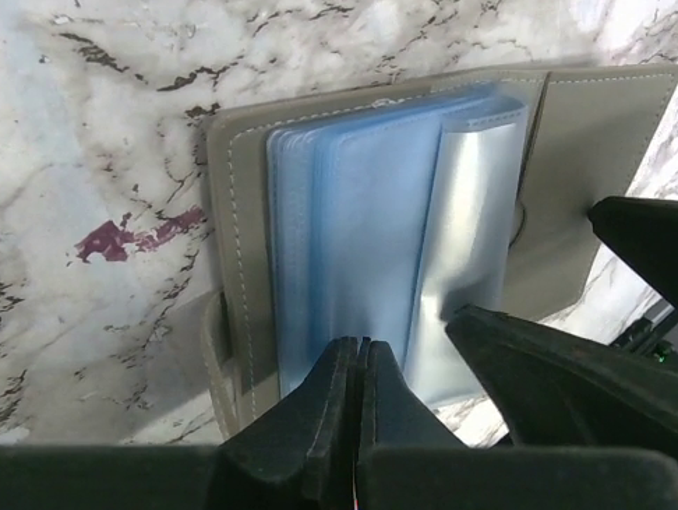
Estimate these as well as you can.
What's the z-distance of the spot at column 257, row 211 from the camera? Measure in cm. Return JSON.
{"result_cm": 12.2}

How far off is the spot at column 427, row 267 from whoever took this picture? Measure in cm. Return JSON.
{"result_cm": 14.7}

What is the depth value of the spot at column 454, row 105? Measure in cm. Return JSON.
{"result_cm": 13.2}

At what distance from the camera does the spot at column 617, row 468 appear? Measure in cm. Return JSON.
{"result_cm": 3.1}

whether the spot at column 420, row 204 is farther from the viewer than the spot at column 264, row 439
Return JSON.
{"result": true}

